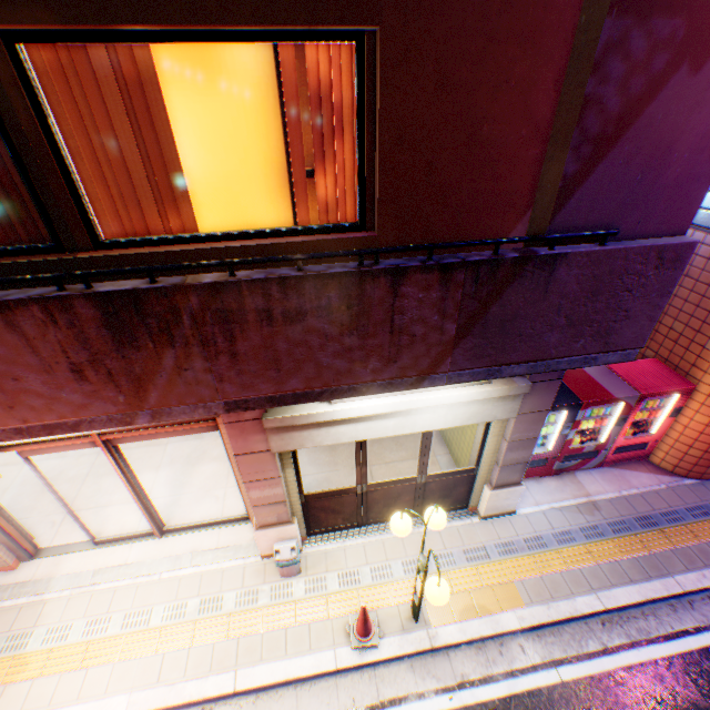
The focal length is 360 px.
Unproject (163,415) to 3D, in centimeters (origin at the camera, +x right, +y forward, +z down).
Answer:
(-162, 301, 51)

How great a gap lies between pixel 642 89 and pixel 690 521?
766 cm

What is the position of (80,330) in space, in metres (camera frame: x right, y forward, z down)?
(-1.90, 2.46, -0.17)

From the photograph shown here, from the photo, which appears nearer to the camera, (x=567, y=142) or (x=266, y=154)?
(x=567, y=142)

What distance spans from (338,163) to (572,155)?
2.13m

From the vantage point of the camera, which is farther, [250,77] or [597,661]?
[597,661]

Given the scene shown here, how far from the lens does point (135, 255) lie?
3492 millimetres

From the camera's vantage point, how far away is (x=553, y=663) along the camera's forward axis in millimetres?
5062

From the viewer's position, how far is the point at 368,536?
21.0ft

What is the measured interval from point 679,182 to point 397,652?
6.29 meters

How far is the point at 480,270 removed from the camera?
2.71 m

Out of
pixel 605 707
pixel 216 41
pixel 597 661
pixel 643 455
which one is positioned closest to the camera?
pixel 216 41

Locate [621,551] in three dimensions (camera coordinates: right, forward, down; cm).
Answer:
(458, 609, 338)

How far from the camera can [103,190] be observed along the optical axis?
344 cm

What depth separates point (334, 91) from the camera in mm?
3289

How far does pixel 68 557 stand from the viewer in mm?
6234

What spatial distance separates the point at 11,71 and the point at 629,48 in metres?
4.35

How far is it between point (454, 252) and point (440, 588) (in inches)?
148

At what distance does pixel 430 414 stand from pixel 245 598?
4212 millimetres

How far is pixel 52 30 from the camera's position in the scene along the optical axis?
103 inches

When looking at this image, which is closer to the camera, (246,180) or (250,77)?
(250,77)

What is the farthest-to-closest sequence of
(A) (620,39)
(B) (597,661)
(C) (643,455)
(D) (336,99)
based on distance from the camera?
(C) (643,455)
(B) (597,661)
(D) (336,99)
(A) (620,39)

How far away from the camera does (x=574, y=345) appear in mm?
3316
